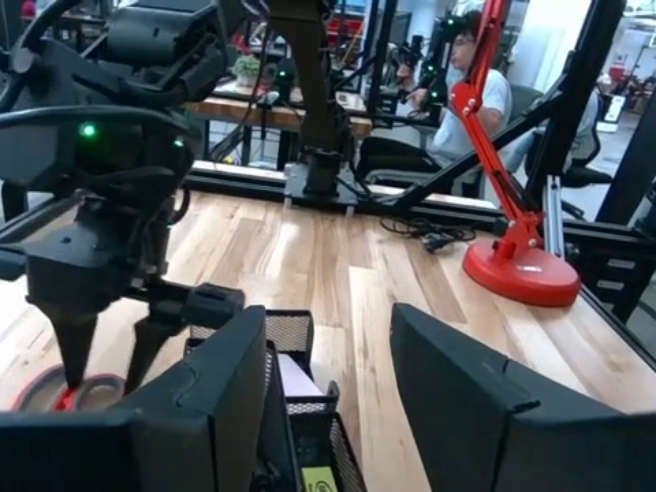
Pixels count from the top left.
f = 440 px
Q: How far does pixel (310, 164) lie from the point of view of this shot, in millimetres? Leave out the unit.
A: 765
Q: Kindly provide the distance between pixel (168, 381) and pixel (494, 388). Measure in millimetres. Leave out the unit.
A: 48
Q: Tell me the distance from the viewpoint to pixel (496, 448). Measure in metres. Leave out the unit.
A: 0.064
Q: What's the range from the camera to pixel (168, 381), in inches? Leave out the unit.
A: 2.6
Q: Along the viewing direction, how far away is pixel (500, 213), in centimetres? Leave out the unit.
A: 83.0
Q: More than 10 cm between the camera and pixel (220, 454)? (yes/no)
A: no
